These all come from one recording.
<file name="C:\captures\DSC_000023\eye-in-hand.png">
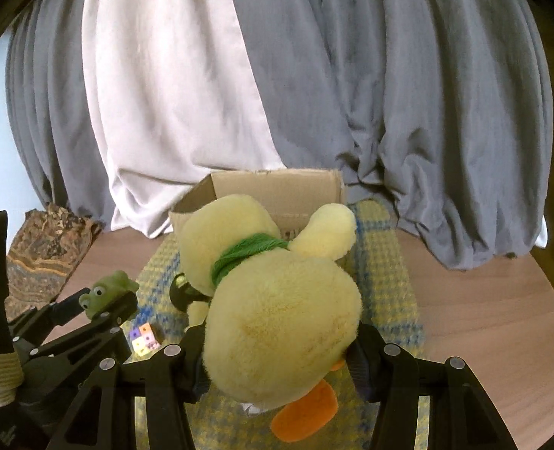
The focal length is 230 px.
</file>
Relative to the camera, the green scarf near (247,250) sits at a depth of ten centimetres.
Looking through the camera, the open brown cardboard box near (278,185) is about forty centimetres away.
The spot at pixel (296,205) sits forty-two centimetres from the camera.
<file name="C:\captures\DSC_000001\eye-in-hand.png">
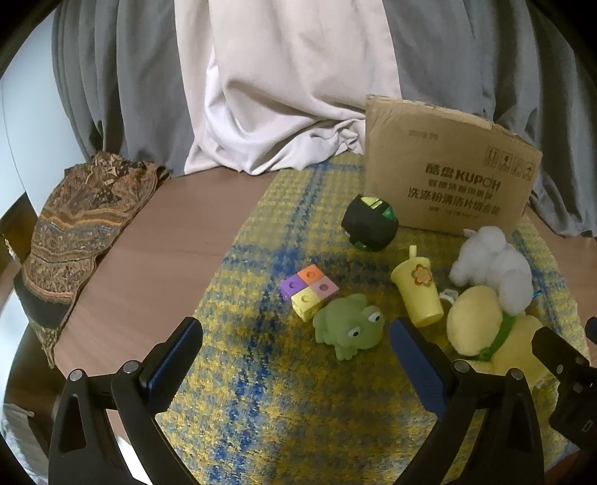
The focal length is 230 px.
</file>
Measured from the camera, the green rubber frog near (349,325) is fifteen centimetres away.
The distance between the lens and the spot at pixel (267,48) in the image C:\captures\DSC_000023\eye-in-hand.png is thirty-eight centimetres.
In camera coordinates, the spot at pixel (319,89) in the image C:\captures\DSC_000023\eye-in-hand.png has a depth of thirty-eight centimetres.
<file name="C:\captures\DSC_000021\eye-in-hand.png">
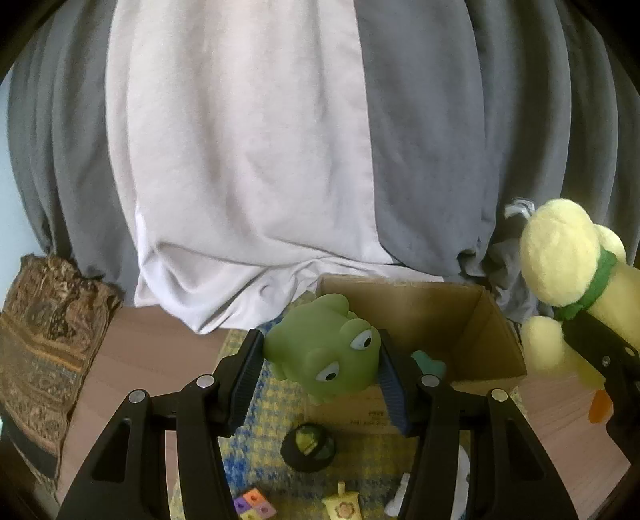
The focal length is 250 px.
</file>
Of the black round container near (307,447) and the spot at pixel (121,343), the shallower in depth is the black round container near (307,447).
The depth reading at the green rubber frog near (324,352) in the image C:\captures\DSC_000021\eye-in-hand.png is nine centimetres.
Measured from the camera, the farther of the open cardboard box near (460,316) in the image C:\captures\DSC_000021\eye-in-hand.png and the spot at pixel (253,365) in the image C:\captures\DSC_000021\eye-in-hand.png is the open cardboard box near (460,316) in the image C:\captures\DSC_000021\eye-in-hand.png.
